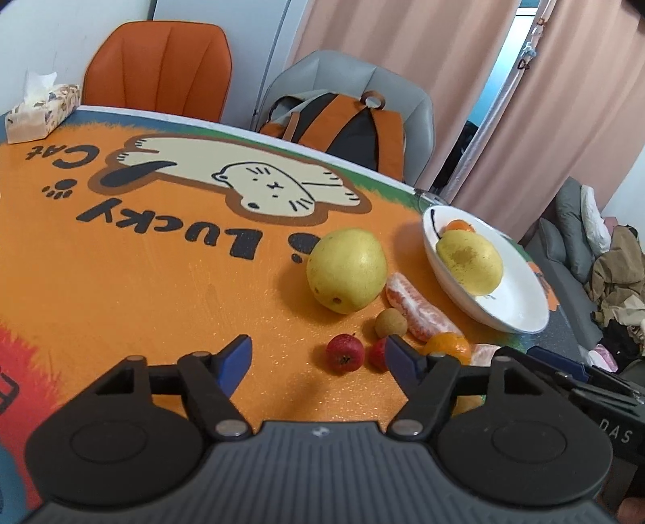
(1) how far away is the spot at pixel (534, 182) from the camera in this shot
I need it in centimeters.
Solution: 148.7 cm
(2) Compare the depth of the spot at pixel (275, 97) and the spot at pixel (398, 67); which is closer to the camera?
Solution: The spot at pixel (275, 97)
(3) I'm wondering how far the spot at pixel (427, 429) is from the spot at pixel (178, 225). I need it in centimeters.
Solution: 25.2 cm
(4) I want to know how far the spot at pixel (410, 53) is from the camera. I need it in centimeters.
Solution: 111.1 cm
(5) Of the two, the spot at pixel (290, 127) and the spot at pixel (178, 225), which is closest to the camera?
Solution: The spot at pixel (178, 225)
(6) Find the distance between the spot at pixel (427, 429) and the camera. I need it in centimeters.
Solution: 5.9 cm
